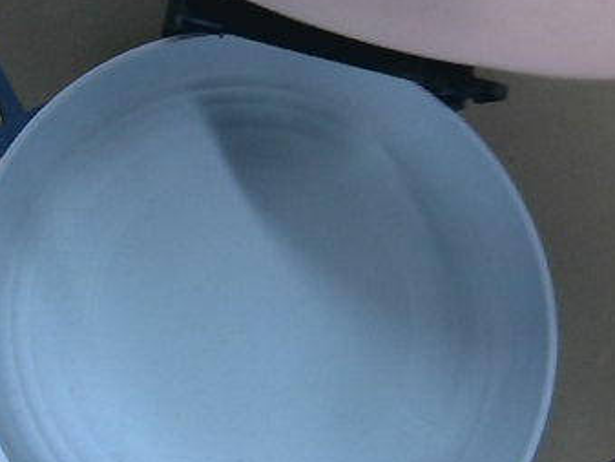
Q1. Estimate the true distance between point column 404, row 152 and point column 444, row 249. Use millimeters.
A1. ~39 mm

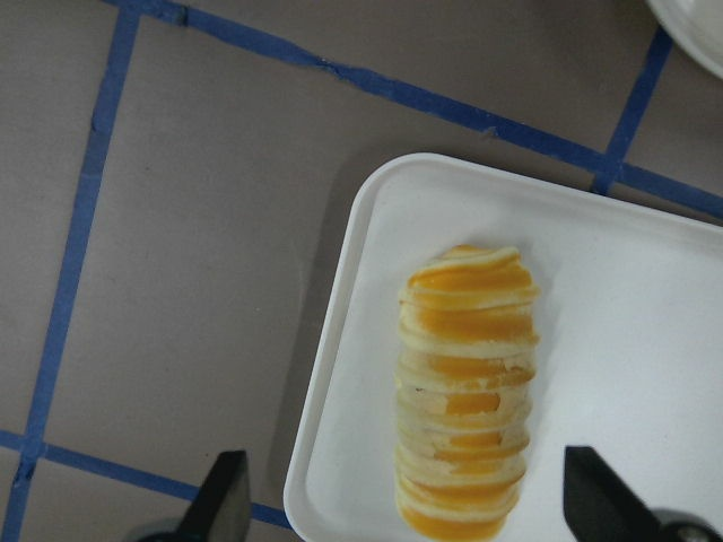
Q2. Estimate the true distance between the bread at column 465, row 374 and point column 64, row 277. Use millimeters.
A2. ~202 mm

